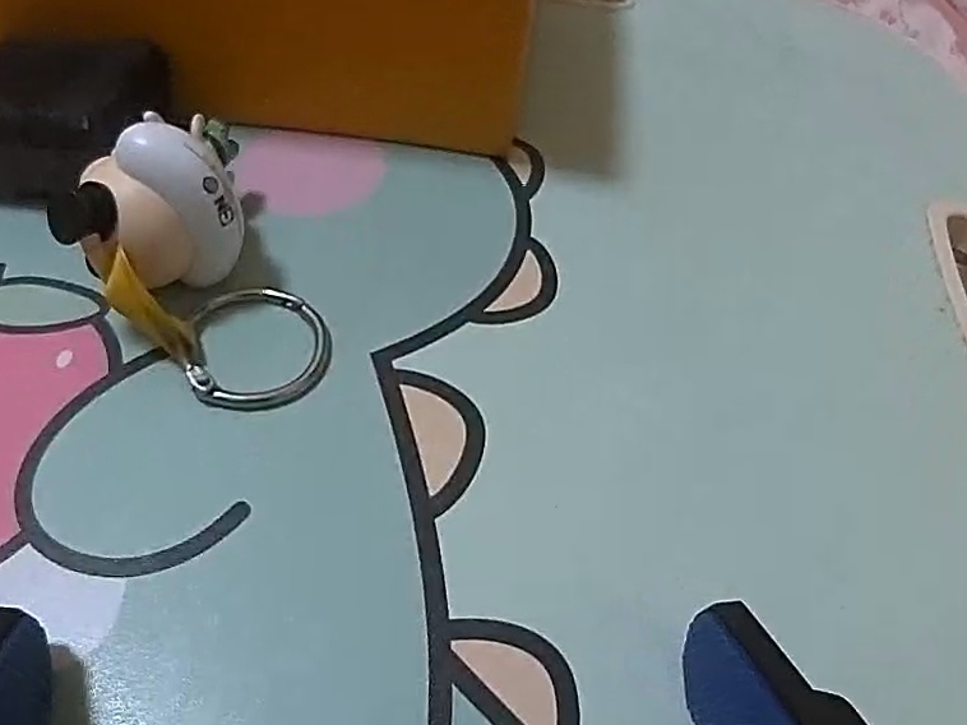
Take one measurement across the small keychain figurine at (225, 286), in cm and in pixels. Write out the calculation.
Real size ≈ 5.8 cm
Opposite edges: (113, 149), (309, 389)
Size in the image = √((309 - 113)² + (389 - 149)²) = 310 px
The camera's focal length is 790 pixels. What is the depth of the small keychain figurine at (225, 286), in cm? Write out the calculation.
Distance = focal length · real size / size in the image = 790 · 5.8 / 310 = 14.8 cm
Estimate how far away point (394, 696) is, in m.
0.11
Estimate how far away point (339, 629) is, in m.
0.12
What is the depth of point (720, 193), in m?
0.18
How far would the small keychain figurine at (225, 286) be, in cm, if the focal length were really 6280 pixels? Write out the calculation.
Distance = focal length · real size / size in the image = 6280 · 5.8 / 310 = 117.5 cm
